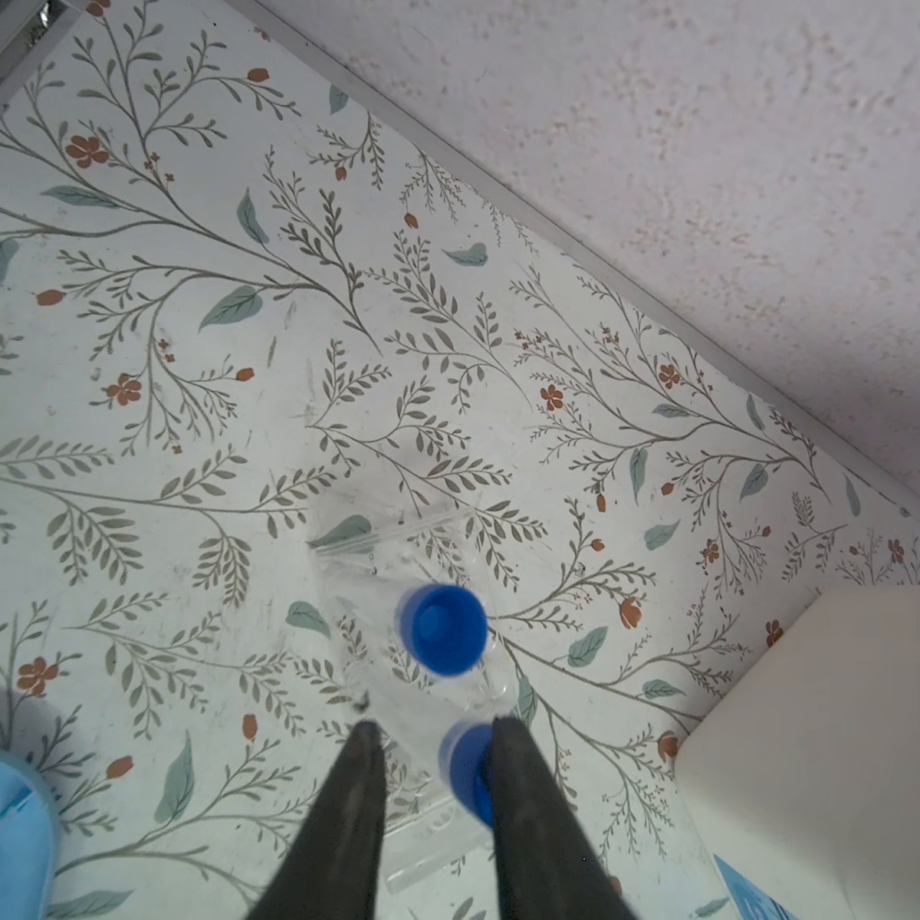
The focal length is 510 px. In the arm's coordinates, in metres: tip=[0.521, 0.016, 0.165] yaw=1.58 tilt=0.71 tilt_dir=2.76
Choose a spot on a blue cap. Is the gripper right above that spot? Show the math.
Blue cap: pixel (443, 618)
Spot straight below the gripper: (331, 633)
Offset right in the picture ≈ 0.000 m
Offset up in the picture ≈ 0.022 m
Picture right, in the arm's axes = (cos(yaw), sin(yaw)) = (cos(1.58), sin(1.58)) = (-0.009, 1.000)
Picture up, in the arm's axes = (-sin(yaw), cos(yaw)) = (-1.000, -0.009)
Move = offset right × picture right + offset up × picture up = 0.000 × (-0.009, 1.000) + 0.022 × (-1.000, -0.009) = (-0.022, 0.000) m
Target = tip + move = (0.521, 0.016) + (-0.022, 0.000) = (0.499, 0.016) m
Length of the move = √((-0.022)² + 0.000²) = 0.022 m
Lined up (within 0.02 m)? 0.022 ≥ 0.02, so no
